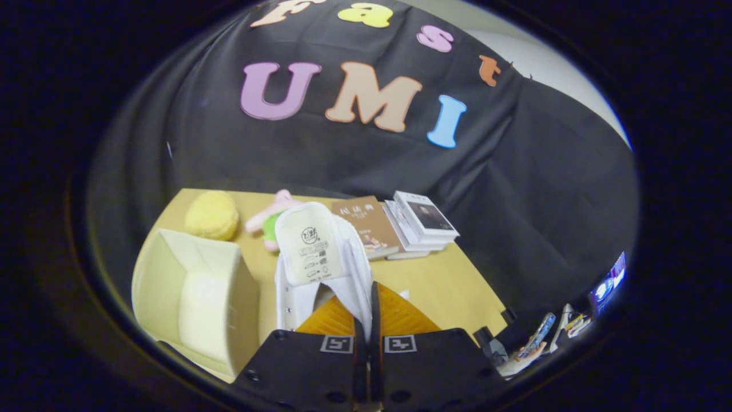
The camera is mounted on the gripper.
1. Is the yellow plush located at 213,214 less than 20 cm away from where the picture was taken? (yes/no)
No.
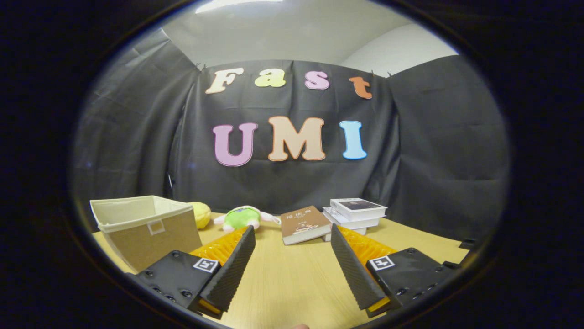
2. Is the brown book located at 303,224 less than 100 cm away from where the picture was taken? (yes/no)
Yes.
